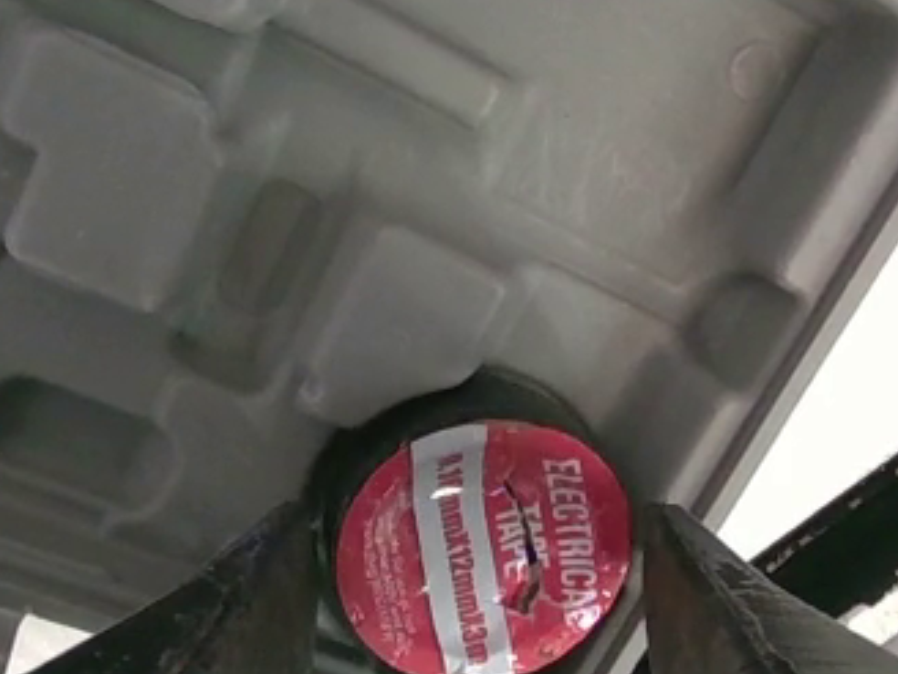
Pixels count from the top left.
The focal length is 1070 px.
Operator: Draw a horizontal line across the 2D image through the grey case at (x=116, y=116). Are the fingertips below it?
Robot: Yes.
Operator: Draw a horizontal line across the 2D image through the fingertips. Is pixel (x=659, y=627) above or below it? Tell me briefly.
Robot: In the 2D image, pixel (x=659, y=627) is below the fingertips.
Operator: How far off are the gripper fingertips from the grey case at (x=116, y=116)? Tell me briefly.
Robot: Looks like 7.1 cm.
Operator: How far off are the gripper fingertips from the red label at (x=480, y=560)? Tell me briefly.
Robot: Looks like 0.4 cm.
